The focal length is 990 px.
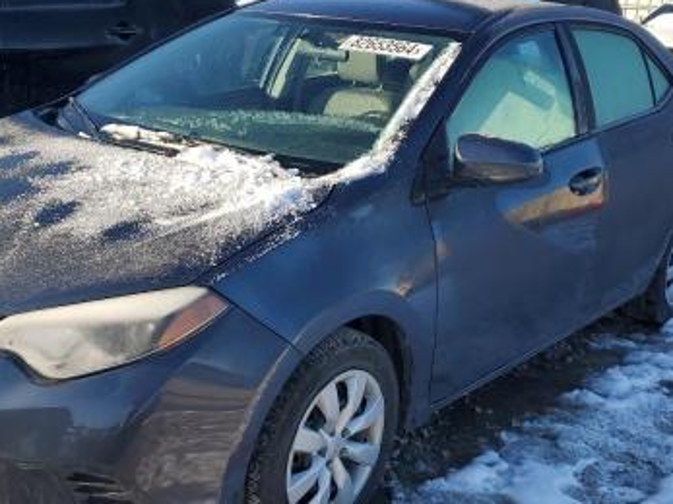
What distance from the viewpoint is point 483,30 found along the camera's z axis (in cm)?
364

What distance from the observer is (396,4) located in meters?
3.98

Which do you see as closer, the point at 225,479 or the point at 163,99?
the point at 225,479

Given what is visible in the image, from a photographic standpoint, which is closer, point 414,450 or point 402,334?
point 402,334

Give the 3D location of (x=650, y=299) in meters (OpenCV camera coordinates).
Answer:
(1.55, 0.24, 5.00)

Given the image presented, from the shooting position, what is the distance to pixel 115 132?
3505 millimetres

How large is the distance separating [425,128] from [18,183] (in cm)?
130

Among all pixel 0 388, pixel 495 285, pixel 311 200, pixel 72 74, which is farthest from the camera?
pixel 72 74

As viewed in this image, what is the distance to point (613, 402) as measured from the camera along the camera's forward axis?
165 inches

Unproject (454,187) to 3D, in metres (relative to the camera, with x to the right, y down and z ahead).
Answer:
(0.38, -0.21, 3.24)

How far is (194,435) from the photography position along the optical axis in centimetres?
244

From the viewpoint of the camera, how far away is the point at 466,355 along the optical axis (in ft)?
11.1

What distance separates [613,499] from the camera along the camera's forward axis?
338cm

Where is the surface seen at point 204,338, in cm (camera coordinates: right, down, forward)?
(-33, 21, 243)

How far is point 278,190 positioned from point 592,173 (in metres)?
1.61

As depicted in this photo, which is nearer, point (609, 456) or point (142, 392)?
point (142, 392)

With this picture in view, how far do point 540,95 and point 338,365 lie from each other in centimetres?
162

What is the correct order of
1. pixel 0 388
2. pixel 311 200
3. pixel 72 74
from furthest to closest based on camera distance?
pixel 72 74
pixel 311 200
pixel 0 388

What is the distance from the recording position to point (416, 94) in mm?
3352

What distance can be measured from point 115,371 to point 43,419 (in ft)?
0.67

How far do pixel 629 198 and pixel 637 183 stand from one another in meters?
0.11

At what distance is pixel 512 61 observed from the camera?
12.2 feet

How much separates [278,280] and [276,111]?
3.76ft
